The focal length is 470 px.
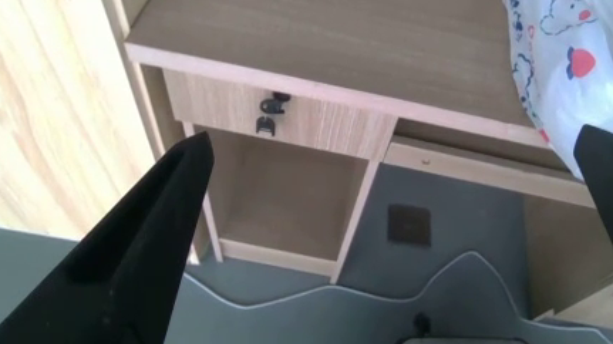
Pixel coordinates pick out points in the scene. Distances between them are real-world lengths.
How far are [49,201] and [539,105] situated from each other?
2.737ft

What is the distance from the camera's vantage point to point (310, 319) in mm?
1067

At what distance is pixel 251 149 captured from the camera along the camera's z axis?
1132mm

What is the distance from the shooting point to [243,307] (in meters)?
1.074

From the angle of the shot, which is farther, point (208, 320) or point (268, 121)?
point (208, 320)

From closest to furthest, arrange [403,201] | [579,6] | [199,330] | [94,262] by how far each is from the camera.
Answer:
[94,262] → [579,6] → [199,330] → [403,201]

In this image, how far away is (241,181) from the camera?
1.085 metres

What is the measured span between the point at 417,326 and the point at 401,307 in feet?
0.181

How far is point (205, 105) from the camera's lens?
23.42 inches

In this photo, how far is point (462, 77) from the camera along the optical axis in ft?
1.774

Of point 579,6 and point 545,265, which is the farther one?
point 545,265

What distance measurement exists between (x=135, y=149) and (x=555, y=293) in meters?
0.924

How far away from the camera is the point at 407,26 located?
58.1 cm

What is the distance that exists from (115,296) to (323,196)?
1.016 metres

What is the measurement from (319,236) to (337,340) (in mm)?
240

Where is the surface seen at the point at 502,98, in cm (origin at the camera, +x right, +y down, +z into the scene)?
(23.3, -8.6, 52.8)

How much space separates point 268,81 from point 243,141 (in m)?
0.533

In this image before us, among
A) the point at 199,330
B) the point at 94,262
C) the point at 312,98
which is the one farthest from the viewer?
the point at 199,330

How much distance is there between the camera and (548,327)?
1092 millimetres

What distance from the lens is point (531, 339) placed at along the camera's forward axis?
108.5 cm

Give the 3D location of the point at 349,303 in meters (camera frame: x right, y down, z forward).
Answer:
(0.104, 0.313, 1.092)

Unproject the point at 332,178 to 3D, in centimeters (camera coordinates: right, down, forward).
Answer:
(6.5, 1.8, 112.4)

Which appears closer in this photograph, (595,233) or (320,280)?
(595,233)
